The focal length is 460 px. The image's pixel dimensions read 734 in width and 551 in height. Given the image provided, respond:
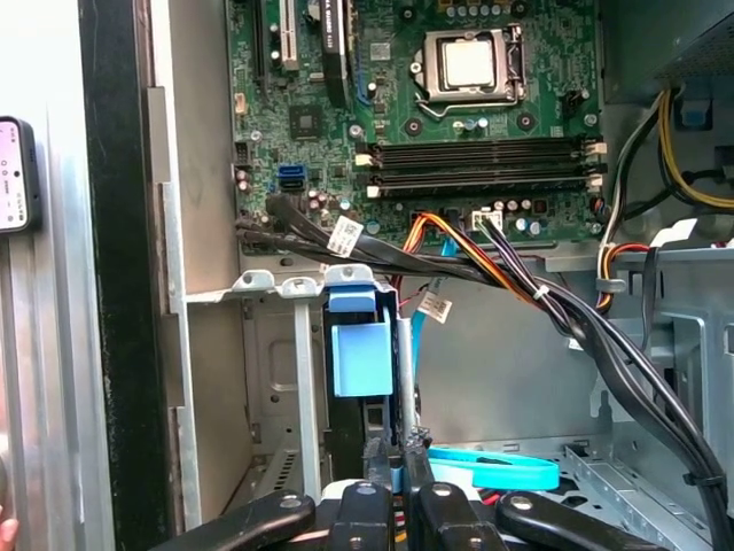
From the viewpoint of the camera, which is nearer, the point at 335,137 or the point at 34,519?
the point at 335,137

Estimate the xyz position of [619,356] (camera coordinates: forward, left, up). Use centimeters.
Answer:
(21.8, -12.3, -3.7)

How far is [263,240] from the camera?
0.832 ft

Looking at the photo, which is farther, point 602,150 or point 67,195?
point 67,195

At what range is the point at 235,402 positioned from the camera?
281 millimetres

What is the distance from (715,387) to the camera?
0.211 metres

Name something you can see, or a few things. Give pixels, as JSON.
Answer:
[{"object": "light blue flat cable", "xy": [492, 470]}]

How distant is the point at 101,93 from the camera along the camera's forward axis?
0.143m

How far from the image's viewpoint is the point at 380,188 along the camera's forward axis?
277mm

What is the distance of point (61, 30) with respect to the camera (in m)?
0.314

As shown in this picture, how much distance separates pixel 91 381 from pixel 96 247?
22.5 cm

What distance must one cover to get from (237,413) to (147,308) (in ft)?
0.518

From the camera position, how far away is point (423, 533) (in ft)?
0.323

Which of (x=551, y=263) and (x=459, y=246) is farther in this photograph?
(x=551, y=263)

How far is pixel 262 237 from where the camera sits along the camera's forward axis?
0.832 ft

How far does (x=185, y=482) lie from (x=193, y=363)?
0.245 feet

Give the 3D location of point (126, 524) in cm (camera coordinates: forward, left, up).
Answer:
(14.6, 7.9, -7.9)

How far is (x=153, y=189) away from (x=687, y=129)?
1.128ft
